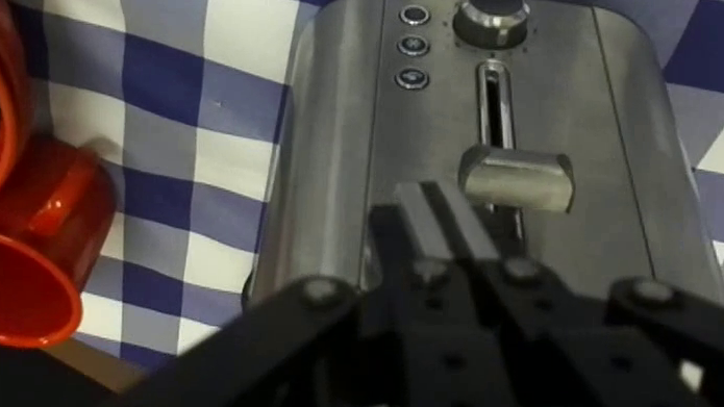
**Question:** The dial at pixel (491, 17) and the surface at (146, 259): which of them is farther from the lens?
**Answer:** surface at (146, 259)

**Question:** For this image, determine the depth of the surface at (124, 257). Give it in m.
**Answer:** 0.487

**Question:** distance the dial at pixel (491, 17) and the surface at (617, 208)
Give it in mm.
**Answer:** 86

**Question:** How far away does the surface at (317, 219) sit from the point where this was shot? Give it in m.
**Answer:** 0.238

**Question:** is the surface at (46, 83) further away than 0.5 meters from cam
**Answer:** No.

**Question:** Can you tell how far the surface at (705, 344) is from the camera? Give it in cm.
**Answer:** 11.8

